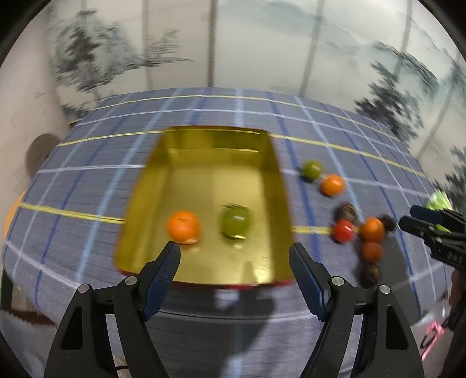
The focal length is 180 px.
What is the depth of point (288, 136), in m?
0.363
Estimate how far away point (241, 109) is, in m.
0.429
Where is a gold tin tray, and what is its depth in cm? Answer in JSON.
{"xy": [204, 163], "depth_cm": 28.7}
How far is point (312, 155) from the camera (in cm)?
32.7
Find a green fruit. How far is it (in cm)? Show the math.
Position in the image: (236, 222)
Endpoints: (232, 239), (239, 205)
Apparent size = sqrt((239 - 232)^2 + (239 - 205)^2) = 35 px
True size: about 3.9 cm
Depth = focal length * true size / apparent size = 180 * 3.9 / 35 = 20.1 cm
